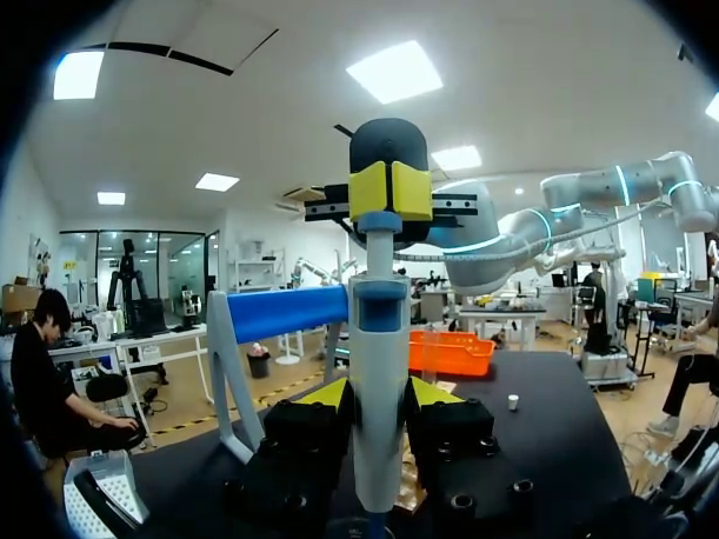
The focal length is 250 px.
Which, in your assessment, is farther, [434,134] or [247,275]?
[247,275]

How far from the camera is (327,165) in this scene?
10.678ft

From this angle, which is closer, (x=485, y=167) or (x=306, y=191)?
(x=485, y=167)

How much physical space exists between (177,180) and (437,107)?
364.5 cm

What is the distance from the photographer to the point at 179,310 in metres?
4.568

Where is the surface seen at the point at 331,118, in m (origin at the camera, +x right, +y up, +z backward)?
(-0.305, 1.525, -2.175)

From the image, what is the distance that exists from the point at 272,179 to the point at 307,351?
2.661m

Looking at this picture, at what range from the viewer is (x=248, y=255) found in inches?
182.29

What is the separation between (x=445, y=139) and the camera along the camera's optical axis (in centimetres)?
256.8

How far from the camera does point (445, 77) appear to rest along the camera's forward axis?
151.6 centimetres

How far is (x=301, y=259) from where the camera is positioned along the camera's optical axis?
305.9 cm

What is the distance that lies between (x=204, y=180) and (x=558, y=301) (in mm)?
6702

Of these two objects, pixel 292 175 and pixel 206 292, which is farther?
pixel 206 292

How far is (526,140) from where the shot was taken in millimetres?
2235

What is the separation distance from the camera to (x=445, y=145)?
270.1 cm

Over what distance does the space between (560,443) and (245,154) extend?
348.6 cm

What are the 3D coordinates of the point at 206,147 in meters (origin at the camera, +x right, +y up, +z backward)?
(-1.833, 1.472, -2.308)
